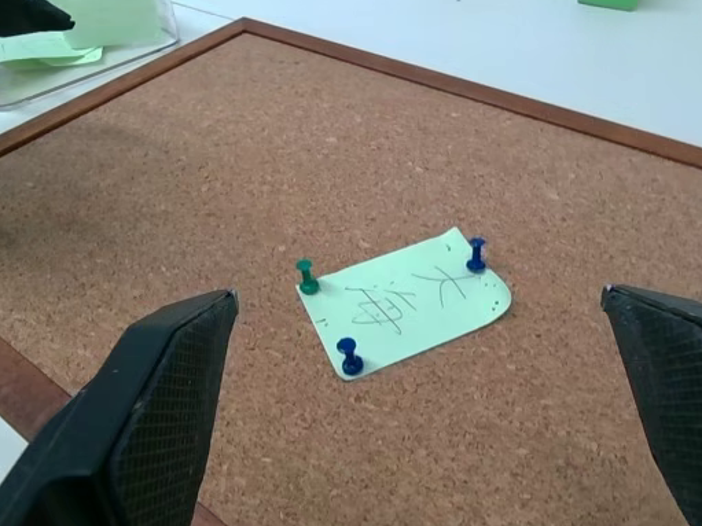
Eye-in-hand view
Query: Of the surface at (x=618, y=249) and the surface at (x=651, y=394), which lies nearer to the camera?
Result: The surface at (x=651, y=394), I think.
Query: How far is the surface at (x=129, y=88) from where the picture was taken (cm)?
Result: Approximately 34.0 centimetres.
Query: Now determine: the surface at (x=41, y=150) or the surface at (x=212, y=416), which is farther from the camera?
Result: The surface at (x=41, y=150) is more distant.
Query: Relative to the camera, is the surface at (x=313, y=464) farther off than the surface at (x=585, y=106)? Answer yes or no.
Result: no
